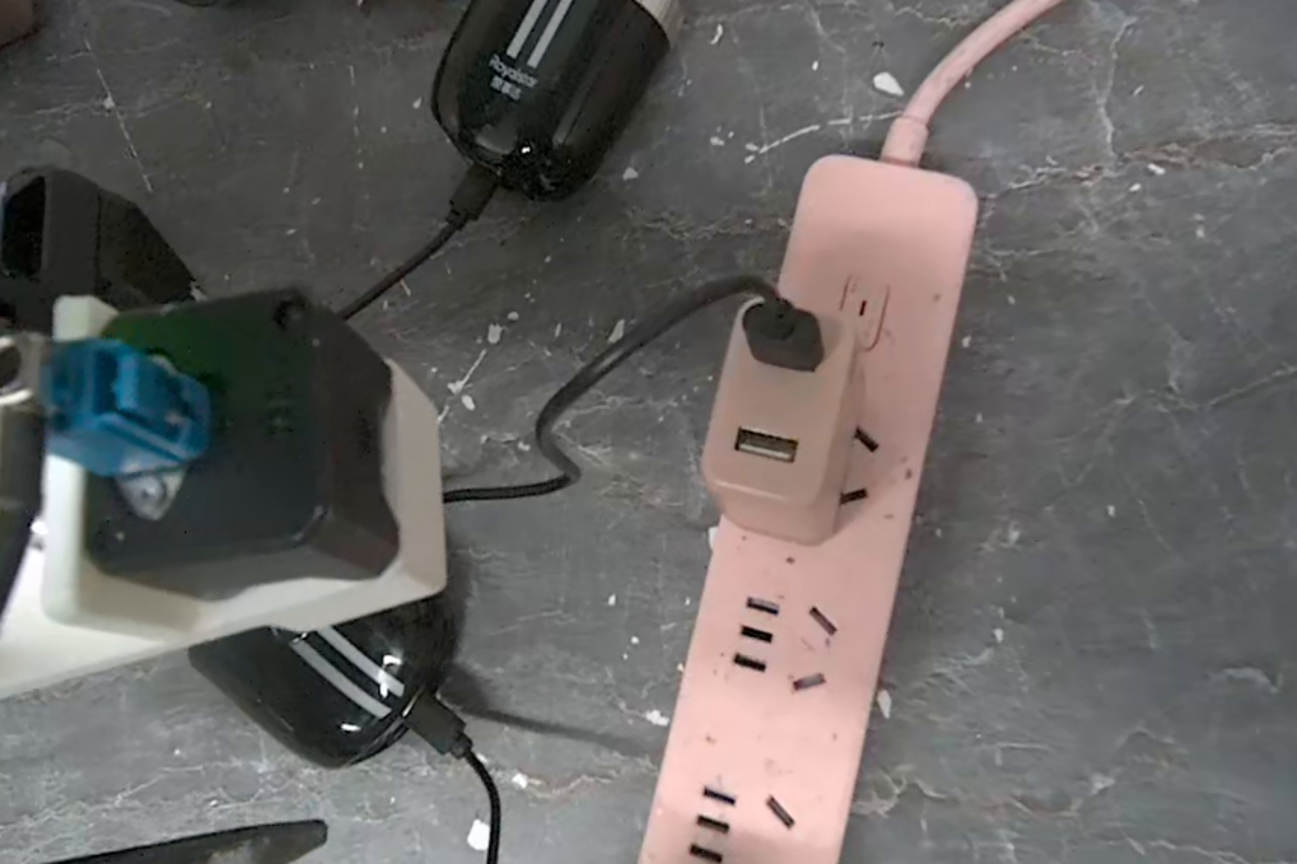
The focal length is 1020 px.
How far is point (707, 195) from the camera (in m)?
0.298
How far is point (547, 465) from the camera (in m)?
0.290
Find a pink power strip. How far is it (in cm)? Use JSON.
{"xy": [799, 604], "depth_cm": 24.3}
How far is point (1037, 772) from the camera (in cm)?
25.5
